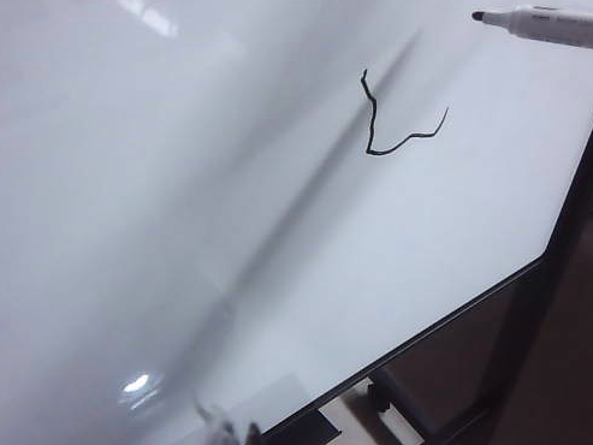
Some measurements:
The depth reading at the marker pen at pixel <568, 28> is 24.5cm.
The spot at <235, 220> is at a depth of 30.4cm.
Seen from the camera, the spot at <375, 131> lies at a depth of 33.4cm.
